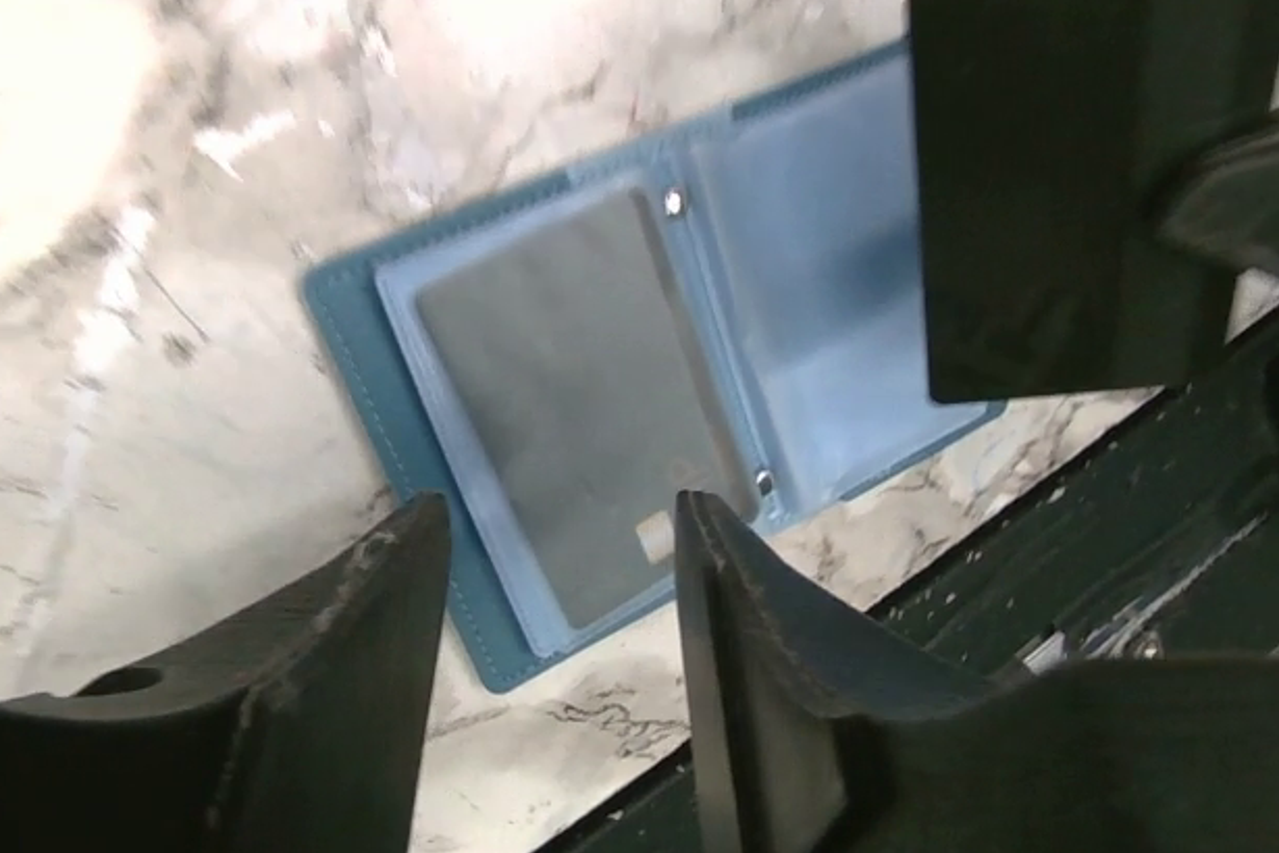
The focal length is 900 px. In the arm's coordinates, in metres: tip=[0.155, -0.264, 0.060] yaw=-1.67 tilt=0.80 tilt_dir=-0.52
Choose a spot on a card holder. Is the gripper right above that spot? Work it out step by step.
Card holder: pixel (629, 335)
Spot straight below the gripper: (487, 454)
Gap right in the image ≈ 0.033 m
Gap up in the image ≈ 0.023 m
Image right, in the arm's axes = (cos(yaw), sin(yaw)) = (cos(-1.67), sin(-1.67)) = (-0.099, -0.995)
Image up, in the arm's axes = (-sin(yaw), cos(yaw)) = (0.995, -0.099)
Move = gap right * image right + gap up * image up = 0.033 * (-0.099, -0.995) + 0.023 * (0.995, -0.099) = (0.020, -0.035) m
New position = tip + move = (0.155, -0.264) + (0.020, -0.035) = (0.175, -0.299) m
Length of the move = sqrt(0.020^2 + (-0.035)^2) = 0.040 m
Lined up (within 0.02 m)? 0.040 >= 0.02, so no
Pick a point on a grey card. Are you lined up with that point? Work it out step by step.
Grey card: pixel (560, 333)
Spot straight below the gripper: (487, 454)
Gap right in the image ≈ 0.016 m
Gap up in the image ≈ 0.025 m
Image right, in the arm's axes = (cos(yaw), sin(yaw)) = (cos(-1.67), sin(-1.67)) = (-0.099, -0.995)
Image up, in the arm's axes = (-sin(yaw), cos(yaw)) = (0.995, -0.099)
Move = gap right * image right + gap up * image up = 0.016 * (-0.099, -0.995) + 0.025 * (0.995, -0.099) = (0.023, -0.018) m
New position = tip + move = (0.155, -0.264) + (0.023, -0.018) = (0.178, -0.282) m
Length of the move = sqrt(0.023^2 + (-0.018)^2) = 0.029 m
Lined up (within 0.02 m)? 0.029 >= 0.02, so no
